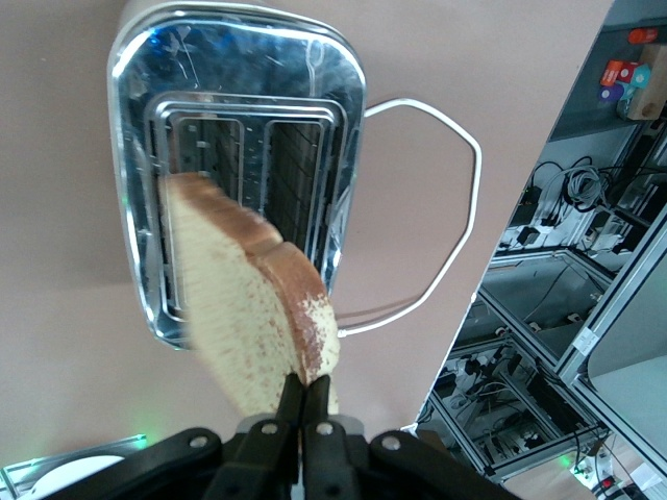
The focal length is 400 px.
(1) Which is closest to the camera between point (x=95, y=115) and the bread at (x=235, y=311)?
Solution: the bread at (x=235, y=311)
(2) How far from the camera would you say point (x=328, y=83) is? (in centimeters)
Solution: 24.2 centimeters
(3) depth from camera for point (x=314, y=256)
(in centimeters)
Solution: 32.1 centimeters
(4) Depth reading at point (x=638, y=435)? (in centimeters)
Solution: 109.9 centimeters
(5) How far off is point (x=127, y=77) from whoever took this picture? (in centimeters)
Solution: 20.3 centimeters
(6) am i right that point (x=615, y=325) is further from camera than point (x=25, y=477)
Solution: yep
